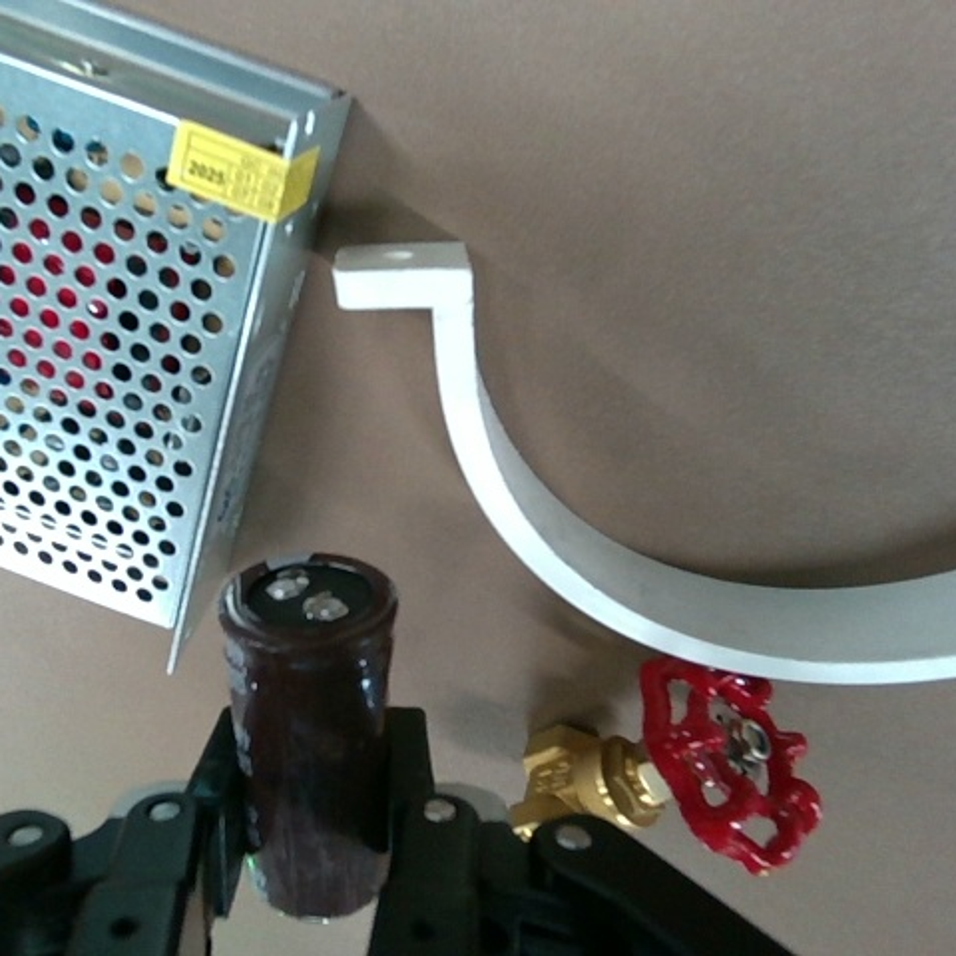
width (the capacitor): 1.0 inches
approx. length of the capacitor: 2.5 inches
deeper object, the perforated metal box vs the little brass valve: the little brass valve
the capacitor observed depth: 4.7 inches
